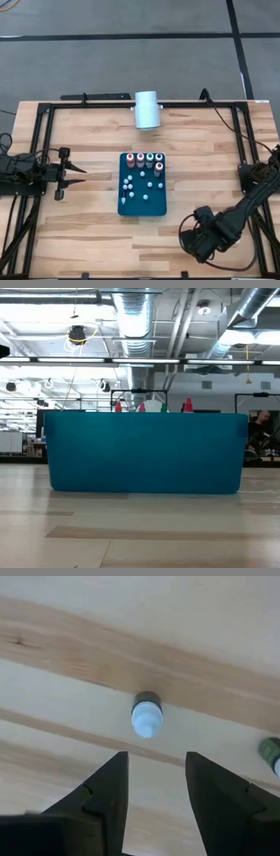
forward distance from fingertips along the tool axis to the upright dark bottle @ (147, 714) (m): 0.041
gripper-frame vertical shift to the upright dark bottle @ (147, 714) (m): up by 0.006
